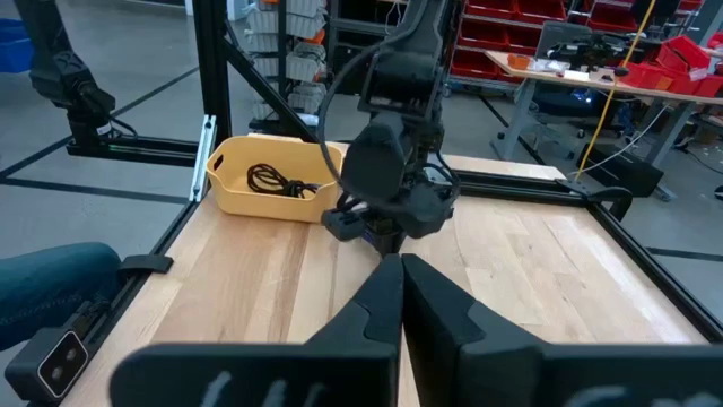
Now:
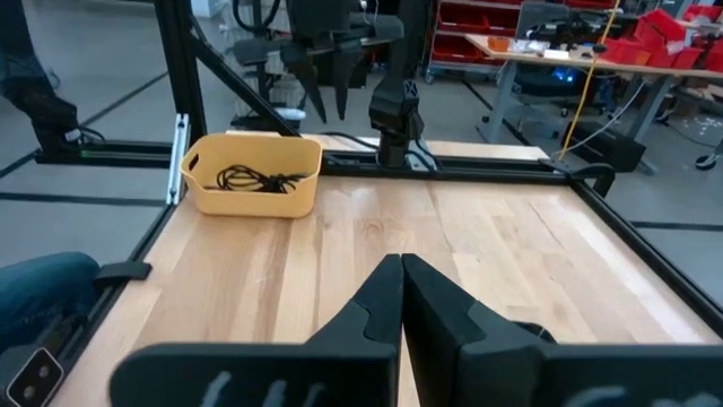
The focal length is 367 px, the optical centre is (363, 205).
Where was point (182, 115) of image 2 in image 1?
[210, 116]
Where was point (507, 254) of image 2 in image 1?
[521, 272]
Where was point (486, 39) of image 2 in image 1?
[506, 56]
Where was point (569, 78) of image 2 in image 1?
[588, 100]
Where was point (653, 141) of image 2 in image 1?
[671, 168]
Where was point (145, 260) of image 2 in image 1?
[166, 254]
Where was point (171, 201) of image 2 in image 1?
[193, 199]
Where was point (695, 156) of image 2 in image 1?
[714, 185]
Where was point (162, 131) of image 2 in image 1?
[183, 129]
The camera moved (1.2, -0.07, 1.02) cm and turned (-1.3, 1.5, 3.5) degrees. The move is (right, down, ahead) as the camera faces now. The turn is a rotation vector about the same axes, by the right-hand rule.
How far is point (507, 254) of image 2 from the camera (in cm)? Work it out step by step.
Match in image 1: (521, 272)
Lens distortion: small
Corrected for the turn = (521, 272) rotated by (1.3, -1.5, -3.5) degrees = (513, 253)
Shift in x = 513 - 507 = 6 px, too small to triangulate
Estimated depth ≈ 52.7 cm
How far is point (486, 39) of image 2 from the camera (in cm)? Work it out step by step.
Match in image 1: (506, 56)
Lens distortion: small
Corrected for the turn = (506, 56) rotated by (1.3, -1.5, -3.5) degrees = (487, 39)
Shift in x = 487 - 486 = 1 px, too small to triangulate
Estimated depth ≈ 240.8 cm
